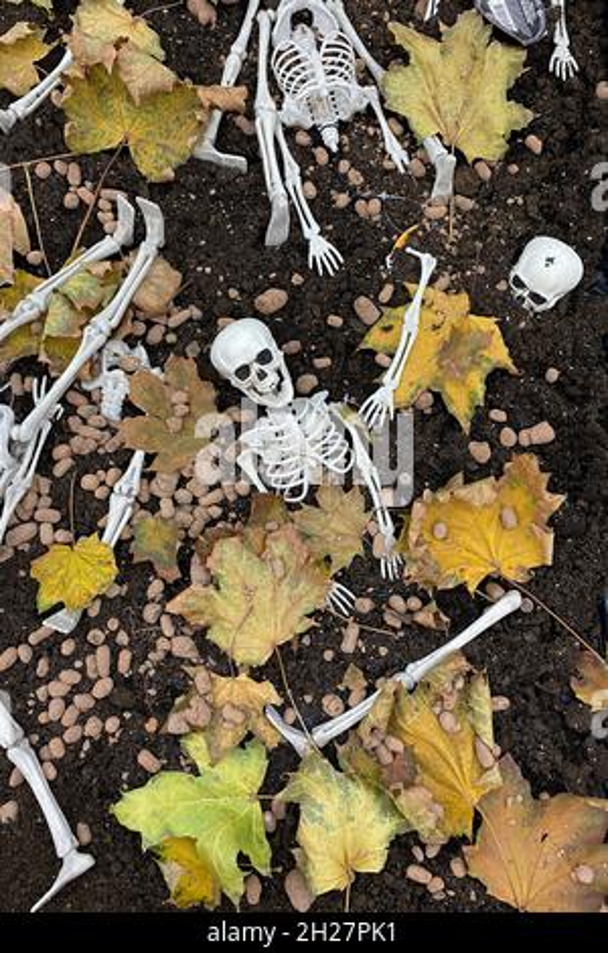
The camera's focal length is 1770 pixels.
Work out how long the white skeleton figure at pixel (294, 426) is. Report lengths in meters. Round it. Digits only.
=> 0.2
Does the skull with eye sockets at pixel (252, 363) surpass 0.03 metres in width?
=> Yes.
Size comparison between the skeleton leg bone at pixel (404, 678) and the skull with eye sockets at pixel (252, 363), please. Which is bigger?
=> skeleton leg bone
What is the depth value of the white skeleton figure at pixel (294, 426) (meters)? Round it. Digits only.
=> 1.3
